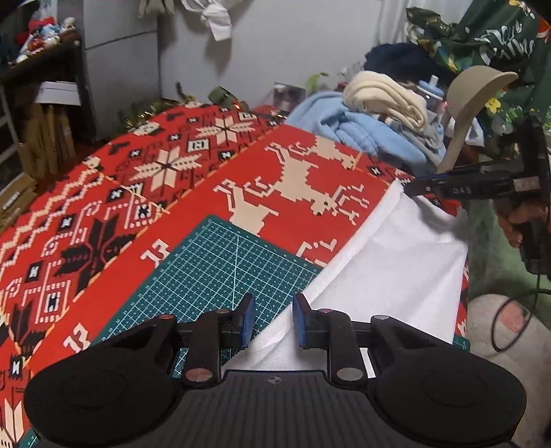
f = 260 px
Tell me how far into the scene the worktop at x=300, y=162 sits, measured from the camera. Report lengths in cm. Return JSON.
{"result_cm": 34.2}
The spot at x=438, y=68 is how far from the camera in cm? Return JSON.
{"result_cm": 52.0}
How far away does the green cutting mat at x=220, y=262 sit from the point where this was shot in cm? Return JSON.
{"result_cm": 22.3}
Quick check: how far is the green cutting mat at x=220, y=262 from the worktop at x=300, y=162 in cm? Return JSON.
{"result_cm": 19.2}
